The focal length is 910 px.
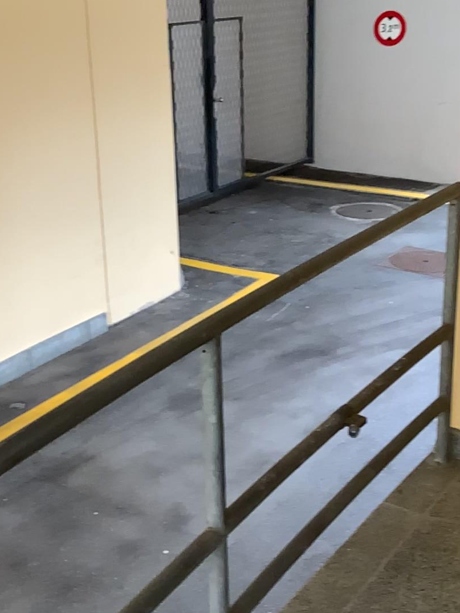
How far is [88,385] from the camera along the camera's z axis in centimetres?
146

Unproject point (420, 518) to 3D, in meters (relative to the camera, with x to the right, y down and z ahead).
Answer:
(0.57, 0.63, 2.78)

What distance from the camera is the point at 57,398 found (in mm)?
1383

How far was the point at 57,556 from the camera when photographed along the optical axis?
4083 mm

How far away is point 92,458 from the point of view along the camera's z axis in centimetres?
495

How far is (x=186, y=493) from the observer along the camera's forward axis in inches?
183

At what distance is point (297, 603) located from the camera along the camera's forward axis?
240 cm

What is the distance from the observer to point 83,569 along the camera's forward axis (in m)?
4.00

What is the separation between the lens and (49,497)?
453 centimetres

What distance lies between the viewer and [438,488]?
2.96 meters
